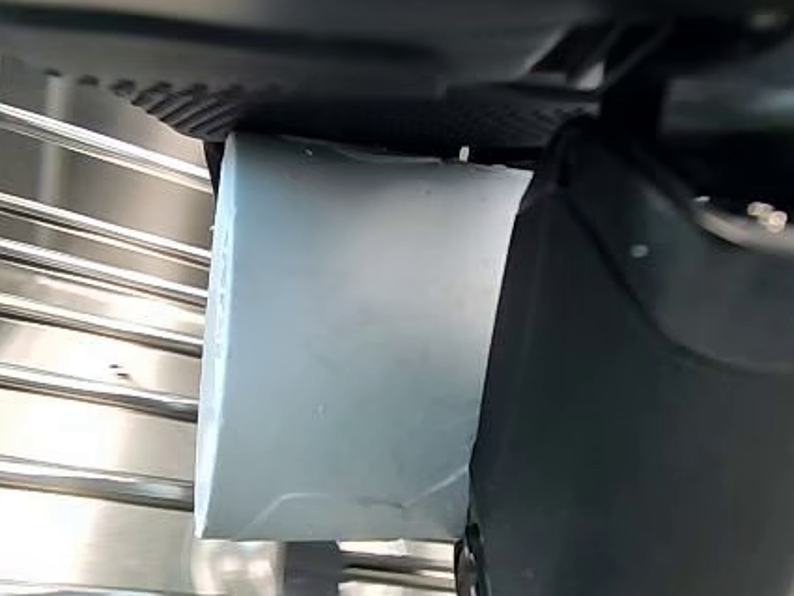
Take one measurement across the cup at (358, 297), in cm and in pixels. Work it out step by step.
Real size ≈ 5.5 cm
Edge pixels: (327, 538), (377, 155)
Size in the image = √((377 − 327)² + (538 − 155)²) = 386 px
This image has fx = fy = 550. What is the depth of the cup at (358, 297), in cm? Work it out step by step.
Distance = focal length × real size ÷ size in the image = 550 × 5.5 ÷ 386 = 7.8 cm
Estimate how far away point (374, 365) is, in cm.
7.6
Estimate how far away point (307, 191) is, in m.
0.076
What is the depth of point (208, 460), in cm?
8.2
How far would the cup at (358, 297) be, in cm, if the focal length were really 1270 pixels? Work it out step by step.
Distance = focal length × real size ÷ size in the image = 1270 × 5.5 ÷ 386 = 18.1 cm
